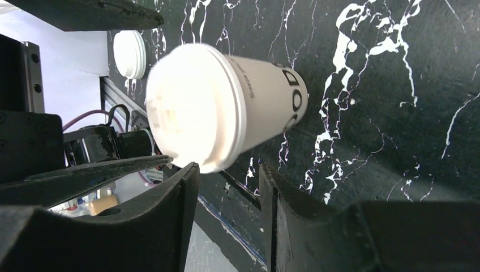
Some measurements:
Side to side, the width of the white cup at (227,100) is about 11.2 centimeters.
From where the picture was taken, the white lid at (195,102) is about 15.0 centimeters away.
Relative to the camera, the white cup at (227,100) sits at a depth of 14.2 centimeters.
